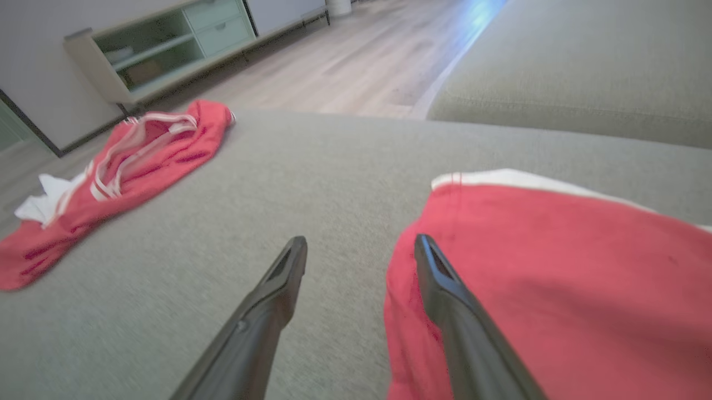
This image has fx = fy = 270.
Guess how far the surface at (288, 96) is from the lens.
Around 153.6 cm
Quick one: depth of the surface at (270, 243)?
Around 21.3 cm
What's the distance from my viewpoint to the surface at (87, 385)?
Around 17.2 cm
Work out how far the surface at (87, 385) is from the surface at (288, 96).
Around 160.4 cm
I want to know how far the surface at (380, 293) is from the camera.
Around 16.5 cm
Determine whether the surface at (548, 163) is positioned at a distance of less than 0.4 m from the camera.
Yep
